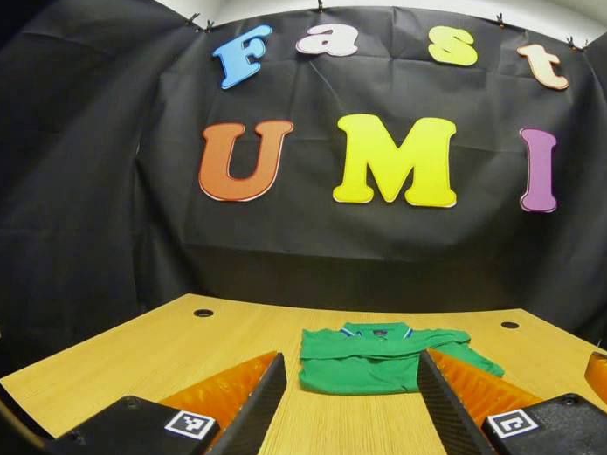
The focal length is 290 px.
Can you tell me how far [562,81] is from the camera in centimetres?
52.5

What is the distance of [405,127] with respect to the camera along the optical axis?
0.707m

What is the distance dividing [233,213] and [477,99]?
836mm

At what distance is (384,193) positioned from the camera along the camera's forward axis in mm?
712

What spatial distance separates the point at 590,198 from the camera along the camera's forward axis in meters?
0.512

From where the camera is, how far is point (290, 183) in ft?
2.536

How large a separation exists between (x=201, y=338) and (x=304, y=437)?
0.339 metres

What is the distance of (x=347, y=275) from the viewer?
2.379 feet

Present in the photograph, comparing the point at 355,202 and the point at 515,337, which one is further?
the point at 355,202

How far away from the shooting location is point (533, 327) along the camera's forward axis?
0.486 m

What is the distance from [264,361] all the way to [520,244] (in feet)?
2.675

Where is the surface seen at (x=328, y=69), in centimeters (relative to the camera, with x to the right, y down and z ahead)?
(5.4, -58.5, 77.4)

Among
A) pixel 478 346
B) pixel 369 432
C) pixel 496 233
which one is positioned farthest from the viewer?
pixel 496 233

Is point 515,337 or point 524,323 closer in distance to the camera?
point 515,337

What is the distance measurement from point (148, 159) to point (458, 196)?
37.84 inches

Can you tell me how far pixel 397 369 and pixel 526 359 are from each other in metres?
0.266

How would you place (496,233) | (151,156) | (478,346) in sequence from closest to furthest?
(478,346) < (496,233) < (151,156)

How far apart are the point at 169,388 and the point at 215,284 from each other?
490mm

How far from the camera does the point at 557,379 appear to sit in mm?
249

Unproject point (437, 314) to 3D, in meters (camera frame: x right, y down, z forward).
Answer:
(0.351, 0.267, 0.649)

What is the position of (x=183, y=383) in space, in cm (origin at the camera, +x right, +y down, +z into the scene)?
(-20.1, 26.4, 34.1)

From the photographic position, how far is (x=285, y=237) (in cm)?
75.8
